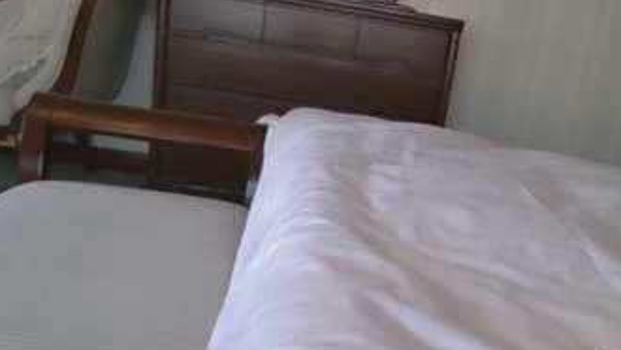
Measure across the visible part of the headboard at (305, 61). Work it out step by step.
Actual size ≈ 112.6 cm
Opposite edges: (159, 37), (451, 85)
Size in pixels = √((451 - 159)² + (85 - 37)²) = 296 px
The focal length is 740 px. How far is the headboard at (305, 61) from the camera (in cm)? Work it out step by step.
Depth = focal length × actual size / size in pixels = 740 × 112.6 / 296 = 281.5 cm
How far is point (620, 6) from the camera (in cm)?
336.3
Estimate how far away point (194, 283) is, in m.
1.01
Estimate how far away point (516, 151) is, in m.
1.40
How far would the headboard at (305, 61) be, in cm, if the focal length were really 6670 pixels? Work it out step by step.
Depth = focal length × actual size / size in pixels = 6670 × 112.6 / 296 = 2537.3 cm
